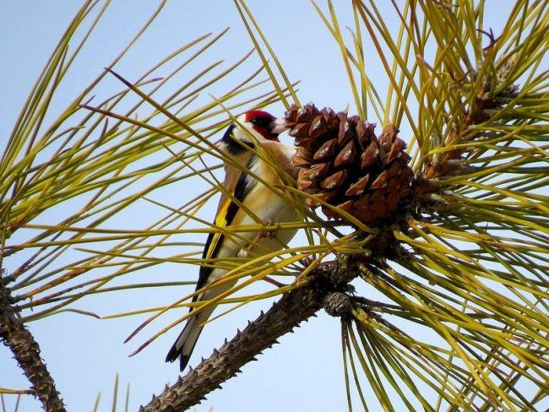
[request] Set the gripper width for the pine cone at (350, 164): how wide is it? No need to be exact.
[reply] Approximately 5 centimetres.
